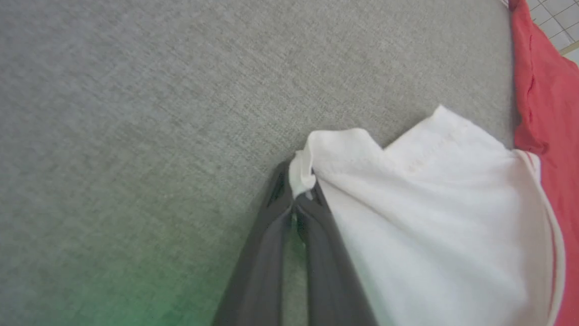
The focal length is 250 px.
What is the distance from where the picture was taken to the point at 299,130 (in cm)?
10.4

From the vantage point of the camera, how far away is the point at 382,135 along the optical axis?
0.12 m

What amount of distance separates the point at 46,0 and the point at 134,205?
0.279 ft

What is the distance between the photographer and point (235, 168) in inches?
3.68

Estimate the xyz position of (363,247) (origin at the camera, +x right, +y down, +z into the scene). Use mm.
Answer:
(32, 36, 107)

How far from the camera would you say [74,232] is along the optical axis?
7.5 cm

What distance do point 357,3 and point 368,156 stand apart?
0.09 meters

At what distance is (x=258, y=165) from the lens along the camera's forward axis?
3.79 inches

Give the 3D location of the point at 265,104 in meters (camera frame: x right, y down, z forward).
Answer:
(-0.010, -0.025, 0.102)

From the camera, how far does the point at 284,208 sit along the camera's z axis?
0.08 metres

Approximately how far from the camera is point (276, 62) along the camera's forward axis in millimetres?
107

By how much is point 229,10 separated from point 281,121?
56 mm

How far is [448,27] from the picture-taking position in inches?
6.26

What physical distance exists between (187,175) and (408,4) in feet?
0.54

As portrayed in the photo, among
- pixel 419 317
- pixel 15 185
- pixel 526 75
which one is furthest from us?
pixel 526 75

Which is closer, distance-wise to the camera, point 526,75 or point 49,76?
point 49,76

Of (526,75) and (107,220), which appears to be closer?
(107,220)

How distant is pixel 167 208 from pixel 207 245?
1.9 cm

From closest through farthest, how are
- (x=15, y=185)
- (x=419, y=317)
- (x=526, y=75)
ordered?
(x=15, y=185) → (x=419, y=317) → (x=526, y=75)

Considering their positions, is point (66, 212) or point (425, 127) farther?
point (425, 127)

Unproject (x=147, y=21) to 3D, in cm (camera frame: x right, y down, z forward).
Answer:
(-5.7, -5.7, 9.3)

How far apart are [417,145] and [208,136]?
102 millimetres

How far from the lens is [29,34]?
0.259ft
